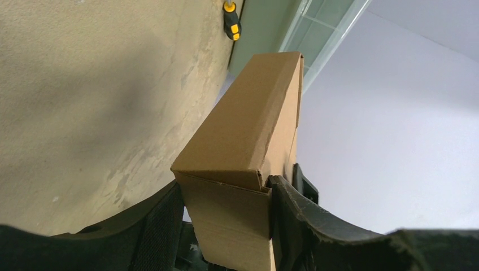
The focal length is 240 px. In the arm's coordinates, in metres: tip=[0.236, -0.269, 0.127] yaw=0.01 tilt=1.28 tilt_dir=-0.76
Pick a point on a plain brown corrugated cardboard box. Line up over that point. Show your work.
Plain brown corrugated cardboard box: at (240, 149)
Where the gripper would land: (50, 100)
Gap right in the picture ≈ 0.019 m
Gap up in the picture ≈ 0.022 m, after correcting for the viewing angle (in raw pixels, the point is below the landing spot)
Picture right, in the arm's axes = (cos(yaw), sin(yaw)) = (cos(0.01), sin(0.01)) = (1.000, 0.010)
Picture up, in the arm's axes = (-sin(yaw), cos(yaw)) = (-0.010, 1.000)
Move = gap right × picture right + gap up × picture up = 0.019 × (1.000, 0.010) + 0.022 × (-0.010, 1.000) = (0.019, 0.022) m
Goal = tip + move = (0.236, -0.269) + (0.019, 0.022) = (0.255, -0.247) m
Length of the move = √(0.019² + 0.022²) = 0.029 m
Lined up before moving (within 0.02 m)? 0.029 ≥ 0.02, so no
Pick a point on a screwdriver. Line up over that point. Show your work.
Screwdriver: at (231, 25)
Where the gripper would land: (50, 100)
Gap right in the picture ≈ 0.195 m
Gap up in the picture ≈ -0.270 m, after correcting for the viewing angle (in raw pixels, the point is above the landing spot)
Picture right, in the arm's axes = (cos(yaw), sin(yaw)) = (cos(0.01), sin(0.01)) = (1.000, 0.010)
Picture up, in the arm's axes = (-sin(yaw), cos(yaw)) = (-0.010, 1.000)
Move = gap right × picture right + gap up × picture up = 0.195 × (1.000, 0.010) + (-0.270) × (-0.010, 1.000) = (0.198, -0.268) m
Goal = tip + move = (0.236, -0.269) + (0.198, -0.268) = (0.434, -0.537) m
Length of the move = √(0.198² + (-0.268)²) = 0.333 m
Lined up before moving (within 0.02 m)? 0.333 ≥ 0.02, so no
